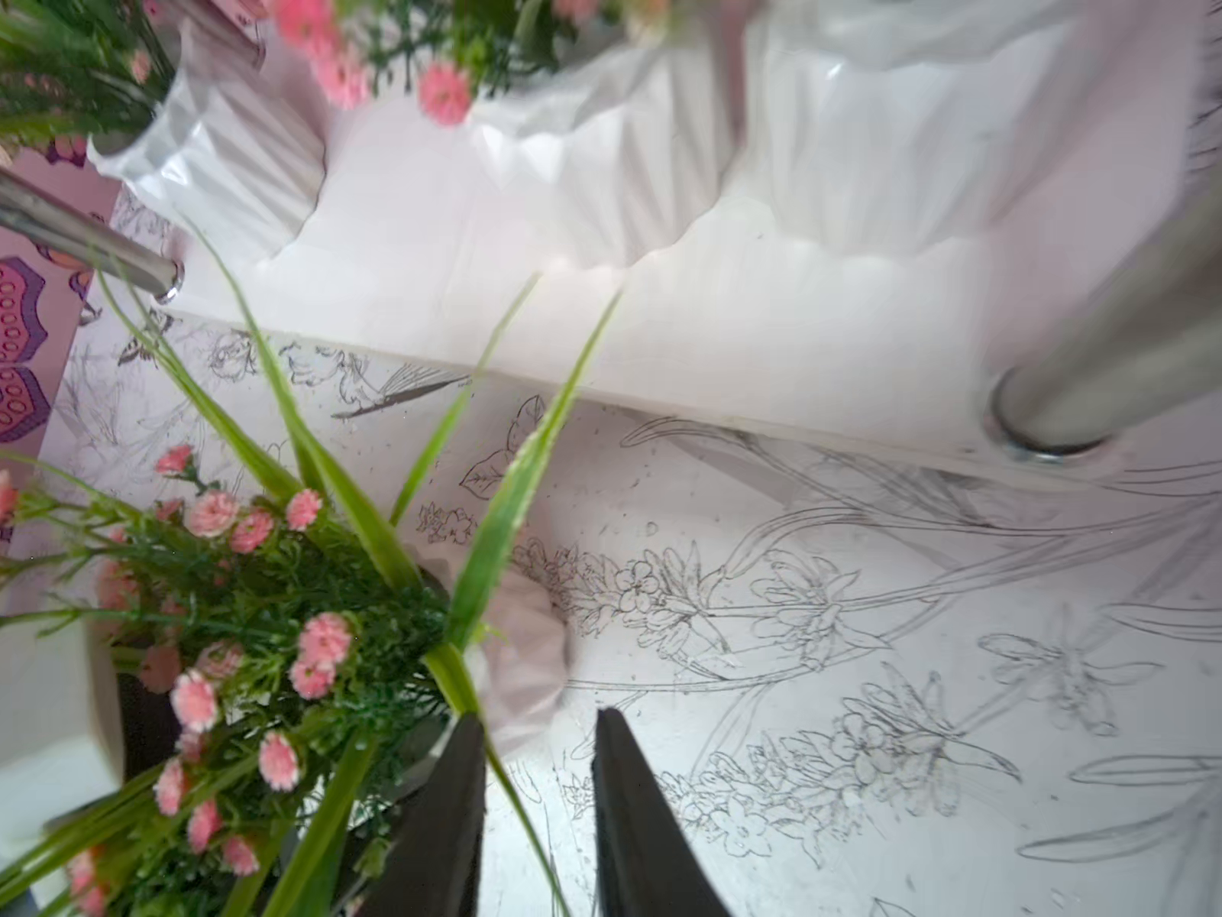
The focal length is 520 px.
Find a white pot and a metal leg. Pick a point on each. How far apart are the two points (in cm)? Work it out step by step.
White pot: at (221, 163), depth ≈ 26.4 cm
Metal leg: at (1071, 393), depth ≈ 12.1 cm
Difference in the image plane ≈ 31.3 cm
Depth difference = 26.4 - 12.1 = 14.3 cm
Straight-line distance = sqrt(difference in the image plane^2 + depth difference^2) = sqrt(31.3^2 + 14.3^2) = 34.4 cm
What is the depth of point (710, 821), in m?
0.214
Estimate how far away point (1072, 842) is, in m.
0.170
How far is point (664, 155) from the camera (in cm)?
16.6
